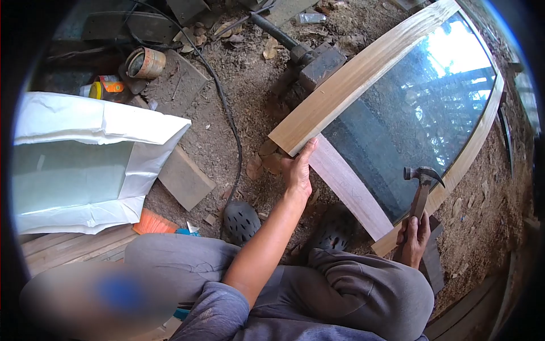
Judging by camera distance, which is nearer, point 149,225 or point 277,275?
point 277,275

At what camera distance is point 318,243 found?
500mm

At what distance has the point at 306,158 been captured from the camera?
37.1cm

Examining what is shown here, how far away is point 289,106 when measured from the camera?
18.99 inches

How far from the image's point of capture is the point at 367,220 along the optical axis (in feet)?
1.369

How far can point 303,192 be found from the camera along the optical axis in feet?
1.206

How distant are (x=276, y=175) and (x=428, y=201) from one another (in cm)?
48.9

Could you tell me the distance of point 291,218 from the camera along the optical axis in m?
0.351

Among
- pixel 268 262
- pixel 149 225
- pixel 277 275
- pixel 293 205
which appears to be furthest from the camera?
pixel 149 225

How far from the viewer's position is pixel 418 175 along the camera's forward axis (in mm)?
258

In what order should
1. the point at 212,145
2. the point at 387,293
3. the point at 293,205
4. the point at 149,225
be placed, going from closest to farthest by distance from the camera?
the point at 387,293
the point at 293,205
the point at 212,145
the point at 149,225

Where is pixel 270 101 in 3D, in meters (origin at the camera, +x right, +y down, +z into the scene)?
(-0.025, -0.220, 0.477)

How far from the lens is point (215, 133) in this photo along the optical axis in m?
0.516

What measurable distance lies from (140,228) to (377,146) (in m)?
0.924

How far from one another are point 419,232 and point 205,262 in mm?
460

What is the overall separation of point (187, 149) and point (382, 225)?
24.76 inches

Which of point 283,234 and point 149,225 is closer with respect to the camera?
point 283,234

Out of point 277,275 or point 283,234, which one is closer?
point 283,234

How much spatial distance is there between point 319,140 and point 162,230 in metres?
0.693

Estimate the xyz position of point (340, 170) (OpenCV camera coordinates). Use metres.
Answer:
(0.144, -0.014, 0.394)

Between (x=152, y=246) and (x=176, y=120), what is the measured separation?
1.004 feet

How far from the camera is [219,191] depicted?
0.552 metres

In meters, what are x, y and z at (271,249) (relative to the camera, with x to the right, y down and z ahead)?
(-0.015, 0.142, 0.321)
